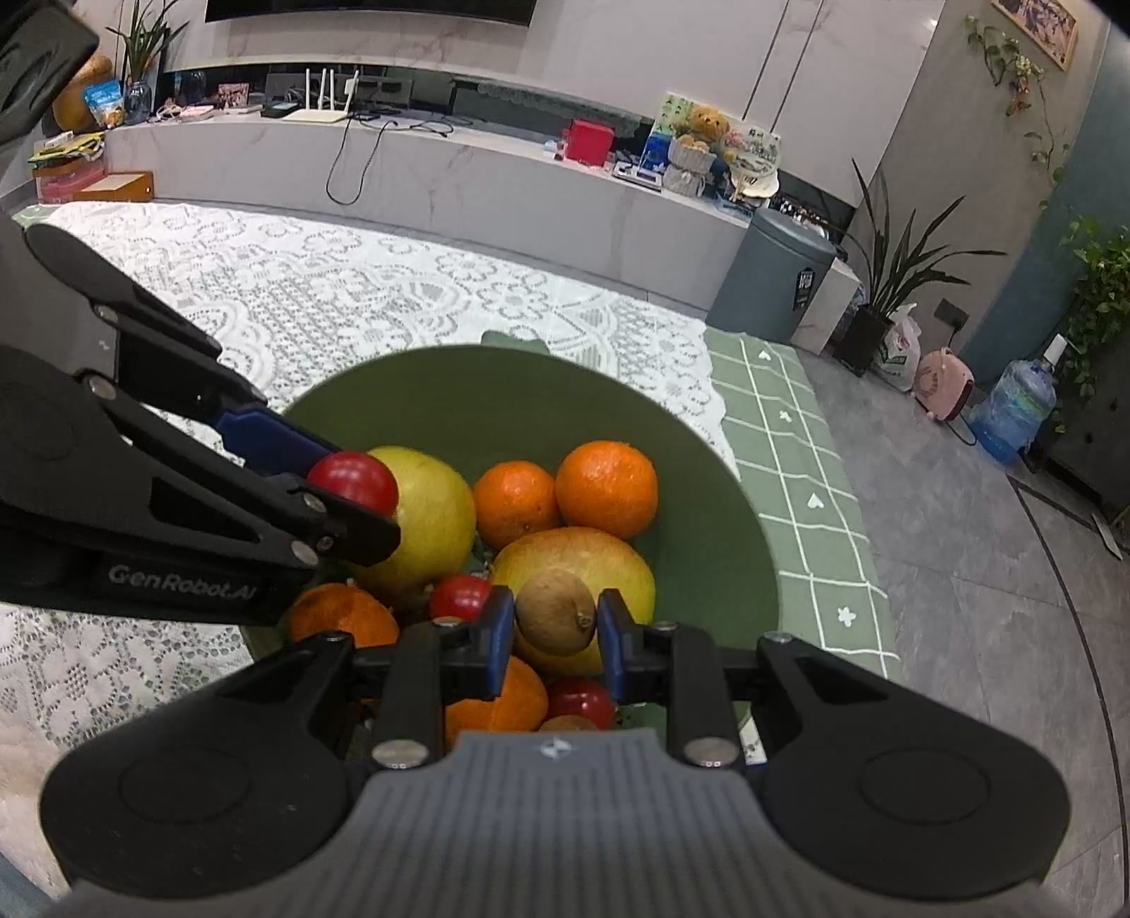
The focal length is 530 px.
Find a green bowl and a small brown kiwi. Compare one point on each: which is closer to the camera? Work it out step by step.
Green bowl: at (477, 406), depth: about 24.6 cm
Small brown kiwi: at (555, 610), depth: about 14.0 cm
Depths: 14.0 < 24.6
Answer: small brown kiwi
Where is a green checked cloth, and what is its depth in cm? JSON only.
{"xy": [798, 489], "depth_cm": 36.3}
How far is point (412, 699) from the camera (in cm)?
7.0
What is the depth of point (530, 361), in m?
0.242
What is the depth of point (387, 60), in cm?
128.7
